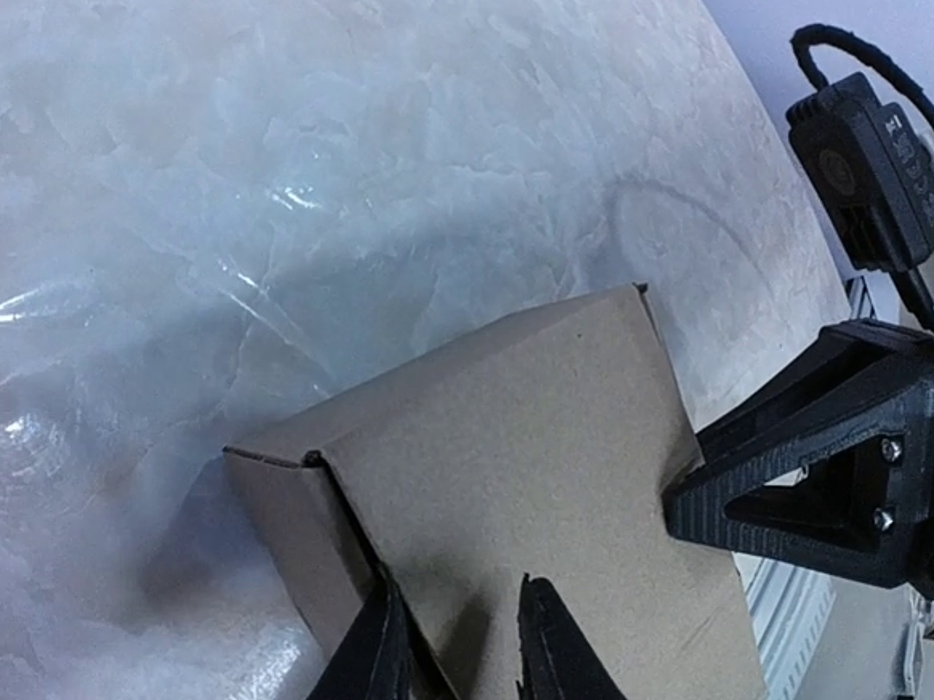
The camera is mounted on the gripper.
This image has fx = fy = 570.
is the gripper right of the plain brown cardboard box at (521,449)
[A] Yes
[B] No
B
Along the gripper's pointing direction, how far is the fingertip plane from the plain brown cardboard box?
[A] 1.5 cm
[B] 2.9 cm
B
From what the wrist cam shows, up or down to be dead-on the plain brown cardboard box?
[A] up
[B] down
A
